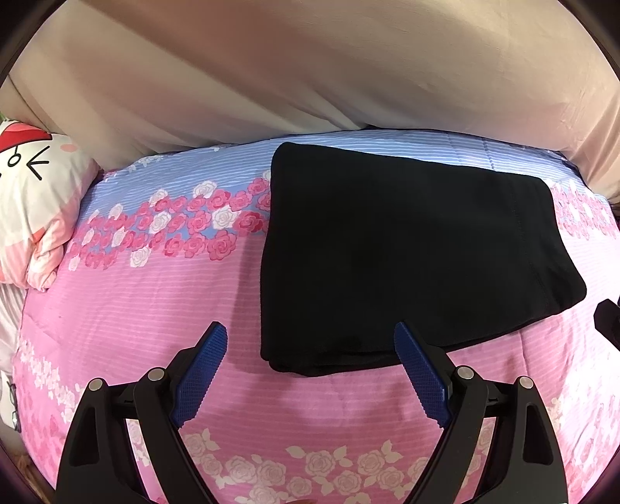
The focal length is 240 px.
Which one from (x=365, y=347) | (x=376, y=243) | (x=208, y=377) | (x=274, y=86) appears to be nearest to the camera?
(x=208, y=377)

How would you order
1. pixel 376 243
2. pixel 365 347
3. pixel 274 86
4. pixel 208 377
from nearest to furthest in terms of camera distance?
pixel 208 377 < pixel 365 347 < pixel 376 243 < pixel 274 86

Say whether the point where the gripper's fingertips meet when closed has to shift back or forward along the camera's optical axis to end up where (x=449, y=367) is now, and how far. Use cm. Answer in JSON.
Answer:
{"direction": "back", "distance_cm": 6.0}

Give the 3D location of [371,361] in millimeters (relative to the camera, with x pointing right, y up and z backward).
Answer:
(39, -67, -145)

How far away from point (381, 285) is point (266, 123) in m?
0.27

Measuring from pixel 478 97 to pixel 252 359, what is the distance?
0.35 metres

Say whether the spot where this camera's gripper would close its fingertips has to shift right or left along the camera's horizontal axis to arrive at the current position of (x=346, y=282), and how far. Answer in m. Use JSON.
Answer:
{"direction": "right", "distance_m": 0.023}

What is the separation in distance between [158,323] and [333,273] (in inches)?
6.90

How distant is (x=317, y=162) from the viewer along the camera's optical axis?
21.9cm

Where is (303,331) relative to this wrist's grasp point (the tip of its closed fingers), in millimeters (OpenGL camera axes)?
(-5, -9, -14)

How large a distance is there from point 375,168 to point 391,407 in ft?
0.66

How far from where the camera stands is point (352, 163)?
213 millimetres

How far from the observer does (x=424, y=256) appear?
0.16m

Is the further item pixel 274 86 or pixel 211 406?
pixel 274 86

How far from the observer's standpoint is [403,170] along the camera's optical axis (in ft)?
0.67

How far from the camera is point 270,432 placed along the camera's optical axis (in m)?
0.14

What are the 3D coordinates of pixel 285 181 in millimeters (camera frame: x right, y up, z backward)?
(-25, 73, -216)

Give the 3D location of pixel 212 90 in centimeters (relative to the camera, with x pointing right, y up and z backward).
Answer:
(-12.4, 20.9, -22.3)

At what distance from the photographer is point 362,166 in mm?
209

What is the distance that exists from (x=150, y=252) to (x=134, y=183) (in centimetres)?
19.1

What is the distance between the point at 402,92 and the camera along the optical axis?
0.20 m

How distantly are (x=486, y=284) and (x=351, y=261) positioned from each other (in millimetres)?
107

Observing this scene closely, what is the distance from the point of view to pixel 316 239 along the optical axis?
0.18 meters

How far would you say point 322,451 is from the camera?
13.2 centimetres

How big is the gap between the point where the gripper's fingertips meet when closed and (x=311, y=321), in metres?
0.02

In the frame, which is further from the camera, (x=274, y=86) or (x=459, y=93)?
(x=274, y=86)

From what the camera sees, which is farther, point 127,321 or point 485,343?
point 127,321
